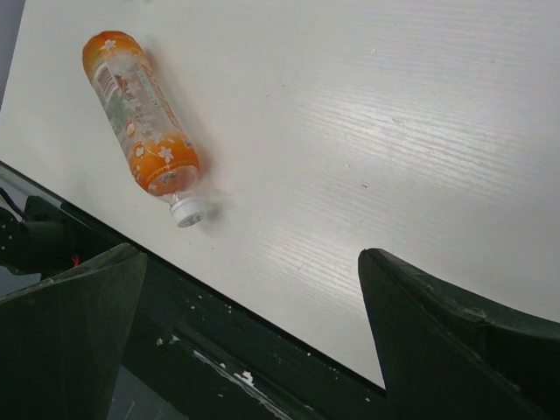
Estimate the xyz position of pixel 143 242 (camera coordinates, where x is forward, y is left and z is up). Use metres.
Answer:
(0.417, 0.155, -0.037)

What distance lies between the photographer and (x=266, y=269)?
0.349m

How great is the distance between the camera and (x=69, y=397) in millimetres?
89

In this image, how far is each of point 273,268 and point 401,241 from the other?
0.374 feet

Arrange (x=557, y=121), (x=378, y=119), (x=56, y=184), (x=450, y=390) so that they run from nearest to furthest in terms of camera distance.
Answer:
1. (x=450, y=390)
2. (x=557, y=121)
3. (x=378, y=119)
4. (x=56, y=184)

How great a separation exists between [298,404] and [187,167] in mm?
234

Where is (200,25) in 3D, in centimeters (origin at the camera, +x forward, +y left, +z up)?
(38.8, 8.3, 19.3)

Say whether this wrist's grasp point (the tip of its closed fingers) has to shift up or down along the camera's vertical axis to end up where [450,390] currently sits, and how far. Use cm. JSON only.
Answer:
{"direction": "down", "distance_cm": 2.1}

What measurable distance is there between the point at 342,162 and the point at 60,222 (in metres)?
0.360

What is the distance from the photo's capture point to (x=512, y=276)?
26.6 cm

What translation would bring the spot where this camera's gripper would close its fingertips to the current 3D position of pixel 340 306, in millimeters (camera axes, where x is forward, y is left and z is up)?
(169, -62, -63)

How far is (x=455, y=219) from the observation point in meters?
0.282

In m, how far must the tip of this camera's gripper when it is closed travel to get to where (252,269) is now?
0.210

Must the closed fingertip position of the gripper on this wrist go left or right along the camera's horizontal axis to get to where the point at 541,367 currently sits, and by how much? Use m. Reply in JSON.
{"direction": "right", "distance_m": 0.051}

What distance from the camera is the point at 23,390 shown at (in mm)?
71

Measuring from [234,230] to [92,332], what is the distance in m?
0.264

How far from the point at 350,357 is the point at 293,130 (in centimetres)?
19.9

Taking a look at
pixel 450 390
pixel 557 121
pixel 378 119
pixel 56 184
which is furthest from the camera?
pixel 56 184

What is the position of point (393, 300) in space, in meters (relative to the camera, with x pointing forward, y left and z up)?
(0.115, -0.034, -0.027)

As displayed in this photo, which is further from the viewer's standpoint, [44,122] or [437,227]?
[44,122]

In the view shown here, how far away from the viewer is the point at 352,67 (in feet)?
1.041

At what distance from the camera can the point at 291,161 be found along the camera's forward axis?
1.114ft

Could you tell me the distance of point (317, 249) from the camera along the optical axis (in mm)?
328

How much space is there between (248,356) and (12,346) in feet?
1.014

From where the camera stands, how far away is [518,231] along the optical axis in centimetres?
26.5

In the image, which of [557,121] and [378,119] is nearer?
[557,121]
